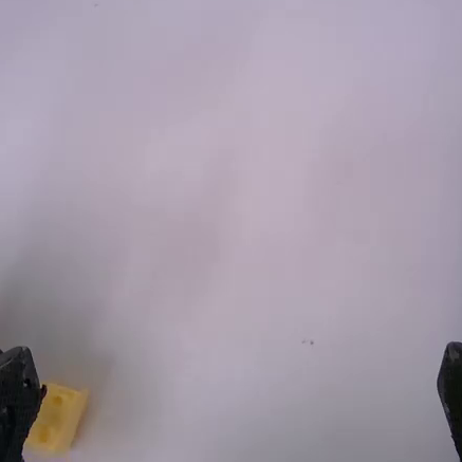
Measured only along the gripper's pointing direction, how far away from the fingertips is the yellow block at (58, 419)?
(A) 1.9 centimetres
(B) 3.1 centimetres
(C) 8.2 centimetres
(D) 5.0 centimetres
C
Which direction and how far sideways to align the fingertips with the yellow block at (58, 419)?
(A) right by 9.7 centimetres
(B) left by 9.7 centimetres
B
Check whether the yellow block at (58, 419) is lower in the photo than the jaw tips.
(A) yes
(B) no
A
